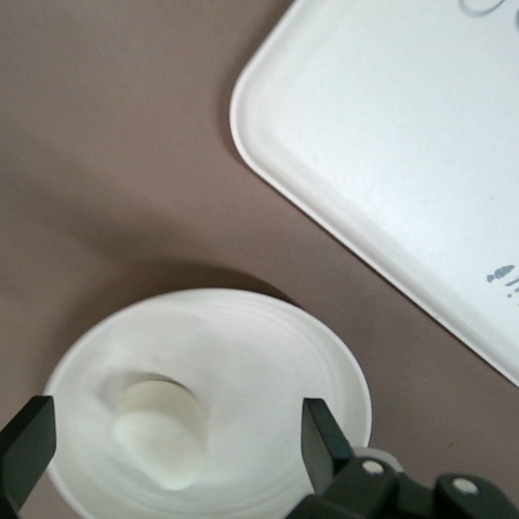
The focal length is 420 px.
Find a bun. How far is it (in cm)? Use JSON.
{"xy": [162, 434], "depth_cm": 25.7}
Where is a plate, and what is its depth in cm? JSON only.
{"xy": [287, 357], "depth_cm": 25.3}
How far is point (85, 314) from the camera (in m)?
0.245
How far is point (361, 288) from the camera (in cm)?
24.8
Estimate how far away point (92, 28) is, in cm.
19.6
